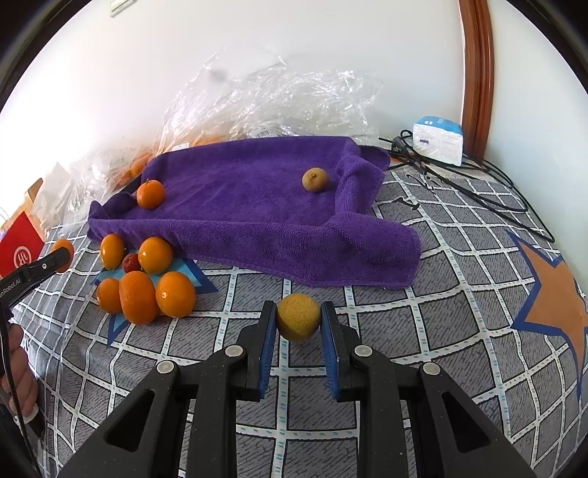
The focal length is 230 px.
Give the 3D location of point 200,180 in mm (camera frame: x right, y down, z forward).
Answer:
(-143, -103, 300)

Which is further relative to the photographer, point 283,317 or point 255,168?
point 255,168

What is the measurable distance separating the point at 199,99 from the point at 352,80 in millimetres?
294

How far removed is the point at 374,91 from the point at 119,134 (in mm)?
625

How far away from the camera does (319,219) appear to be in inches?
7.99

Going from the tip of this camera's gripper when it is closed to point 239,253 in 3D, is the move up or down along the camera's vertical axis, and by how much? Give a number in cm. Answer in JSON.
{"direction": "up", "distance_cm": 3.5}

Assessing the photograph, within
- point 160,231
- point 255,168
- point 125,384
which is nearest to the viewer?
point 125,384

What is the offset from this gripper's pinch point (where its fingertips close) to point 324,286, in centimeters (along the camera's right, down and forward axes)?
(1.7, -1.2, 2.7)

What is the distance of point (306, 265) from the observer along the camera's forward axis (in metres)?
0.153

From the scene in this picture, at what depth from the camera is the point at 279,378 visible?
0.375 ft

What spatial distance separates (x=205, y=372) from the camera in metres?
0.062

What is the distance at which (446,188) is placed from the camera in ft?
0.788

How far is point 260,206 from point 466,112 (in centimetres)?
52.7

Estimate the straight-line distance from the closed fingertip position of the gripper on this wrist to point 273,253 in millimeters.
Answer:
50

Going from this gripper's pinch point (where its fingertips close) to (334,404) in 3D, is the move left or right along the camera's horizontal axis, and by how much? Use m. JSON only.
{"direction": "right", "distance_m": 0.019}

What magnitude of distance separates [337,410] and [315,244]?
102 millimetres

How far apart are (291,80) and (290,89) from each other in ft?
0.091

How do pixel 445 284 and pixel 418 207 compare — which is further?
pixel 418 207

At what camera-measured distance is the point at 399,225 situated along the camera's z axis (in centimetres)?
14.1

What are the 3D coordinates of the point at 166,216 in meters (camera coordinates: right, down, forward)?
(-0.160, -0.042, 0.240)

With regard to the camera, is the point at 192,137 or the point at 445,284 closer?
the point at 445,284

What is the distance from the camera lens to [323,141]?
28.5cm

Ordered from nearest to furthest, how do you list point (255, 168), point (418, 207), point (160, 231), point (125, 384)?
point (125, 384) < point (160, 231) < point (418, 207) < point (255, 168)

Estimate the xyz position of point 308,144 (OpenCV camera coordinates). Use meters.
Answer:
(0.015, -0.148, 0.292)

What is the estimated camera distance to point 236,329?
0.456 feet

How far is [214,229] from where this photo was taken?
16.0 cm

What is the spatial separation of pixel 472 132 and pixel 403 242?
488mm
